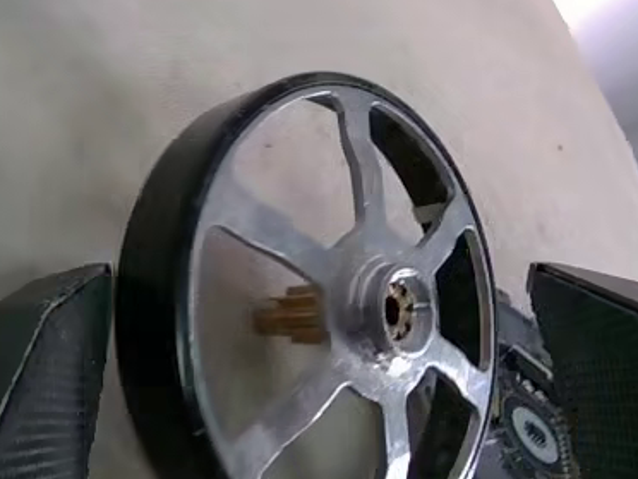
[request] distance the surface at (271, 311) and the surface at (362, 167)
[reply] 3.4 cm.
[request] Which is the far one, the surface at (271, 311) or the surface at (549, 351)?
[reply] The surface at (271, 311).
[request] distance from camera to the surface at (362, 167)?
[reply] 11.8 cm.
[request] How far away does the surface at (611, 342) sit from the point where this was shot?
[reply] 8.4 cm.
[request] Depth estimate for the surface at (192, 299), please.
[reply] 9.2 cm.
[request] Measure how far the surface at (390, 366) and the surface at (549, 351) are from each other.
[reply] 2.5 cm.
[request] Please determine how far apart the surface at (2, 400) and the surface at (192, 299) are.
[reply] 3.3 cm.
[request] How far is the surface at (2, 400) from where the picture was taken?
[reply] 6.1 cm.
